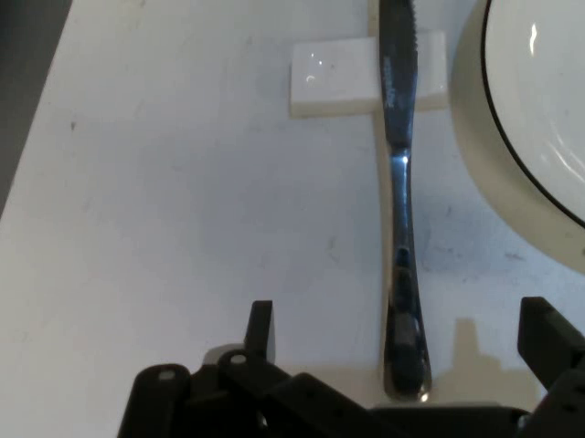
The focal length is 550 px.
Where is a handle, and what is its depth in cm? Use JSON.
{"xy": [407, 364], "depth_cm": 24.0}
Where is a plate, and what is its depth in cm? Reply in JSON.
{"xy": [533, 59], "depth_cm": 25.4}
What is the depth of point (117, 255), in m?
0.295
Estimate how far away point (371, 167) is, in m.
0.276
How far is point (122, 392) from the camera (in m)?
0.280
